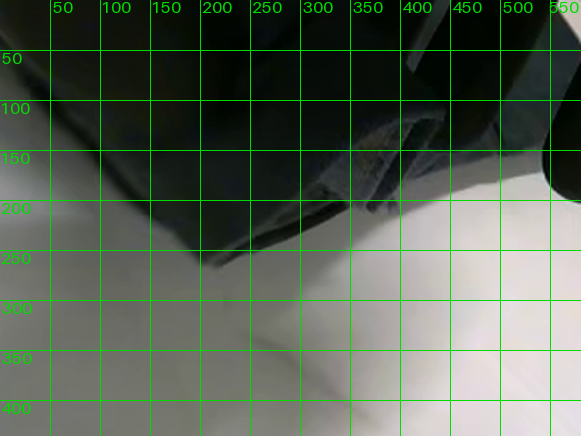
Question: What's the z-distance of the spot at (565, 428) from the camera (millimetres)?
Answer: 270mm

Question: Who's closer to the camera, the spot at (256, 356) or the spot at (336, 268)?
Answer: the spot at (256, 356)

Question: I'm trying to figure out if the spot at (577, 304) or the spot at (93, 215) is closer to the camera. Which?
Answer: the spot at (93, 215)

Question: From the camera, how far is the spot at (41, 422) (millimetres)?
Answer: 162mm

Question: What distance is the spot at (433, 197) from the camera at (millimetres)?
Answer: 294mm

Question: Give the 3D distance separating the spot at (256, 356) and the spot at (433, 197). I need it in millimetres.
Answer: 119mm

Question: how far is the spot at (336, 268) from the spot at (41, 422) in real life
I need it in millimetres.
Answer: 102mm

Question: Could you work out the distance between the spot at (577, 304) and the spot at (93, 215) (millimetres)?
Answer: 212mm

